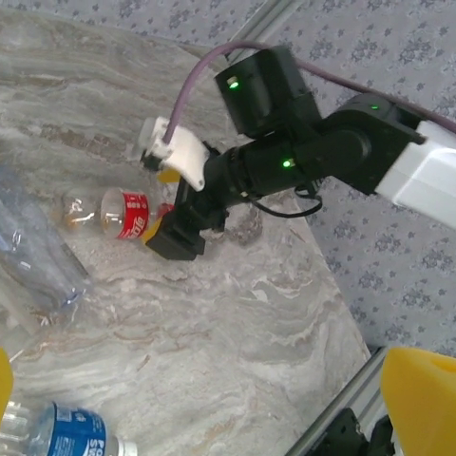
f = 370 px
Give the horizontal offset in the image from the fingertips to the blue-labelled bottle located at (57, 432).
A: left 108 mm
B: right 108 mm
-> A: left 108 mm
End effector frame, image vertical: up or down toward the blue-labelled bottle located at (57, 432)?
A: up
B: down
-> B: down
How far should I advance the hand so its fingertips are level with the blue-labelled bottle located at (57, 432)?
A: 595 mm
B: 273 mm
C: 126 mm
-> C: 126 mm
